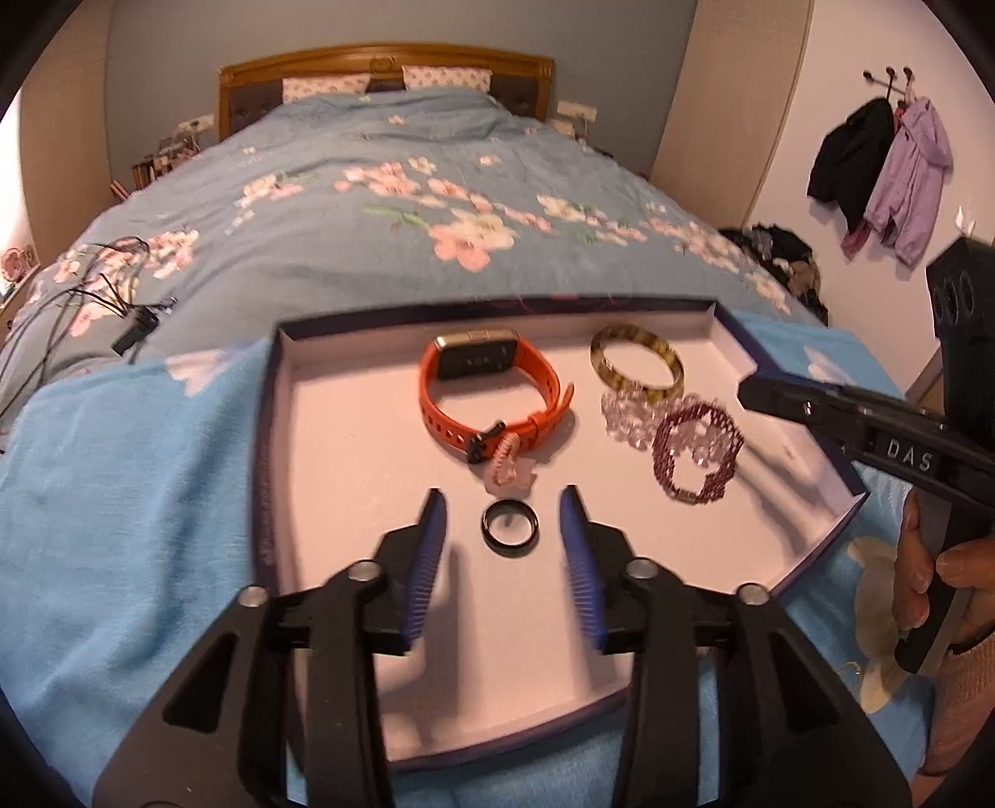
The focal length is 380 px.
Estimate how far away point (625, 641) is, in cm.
6.4
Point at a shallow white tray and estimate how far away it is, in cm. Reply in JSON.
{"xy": [502, 669], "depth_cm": 10.8}
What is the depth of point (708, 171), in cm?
167.1
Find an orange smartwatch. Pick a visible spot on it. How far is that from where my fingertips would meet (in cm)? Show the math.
Where the fingertips would meet: at (501, 500), depth: about 13.1 cm
Orange smartwatch: at (464, 355), depth: about 18.3 cm
Ahead = object depth - fingertip depth = 18.3 - 13.1 = 5.2 cm
Right of the fingertips: about -1.8 cm
Down from the fingertips: about -5.7 cm
Distance = sqrt(ahead^2 + right^2 + down^2) = sqrt(5.2^2 + (-1.8)^2 + (-5.7)^2) = 7.9 cm
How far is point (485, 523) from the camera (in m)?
0.142
